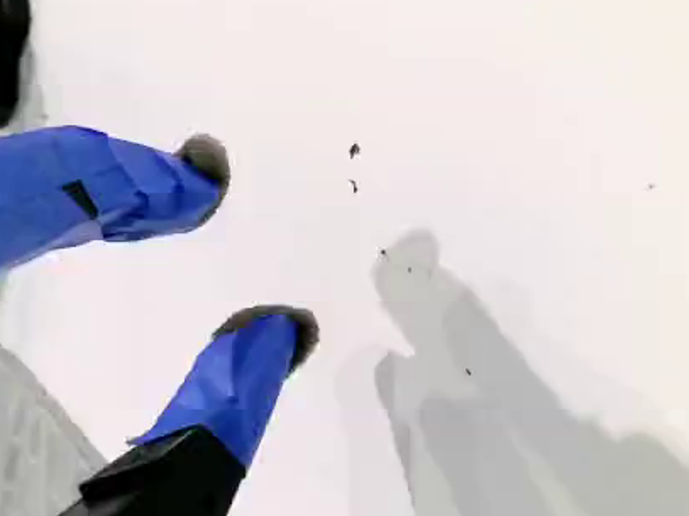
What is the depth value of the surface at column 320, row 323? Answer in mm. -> 187 millimetres
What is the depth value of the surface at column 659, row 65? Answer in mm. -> 124 millimetres
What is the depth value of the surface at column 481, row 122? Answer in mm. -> 155 millimetres
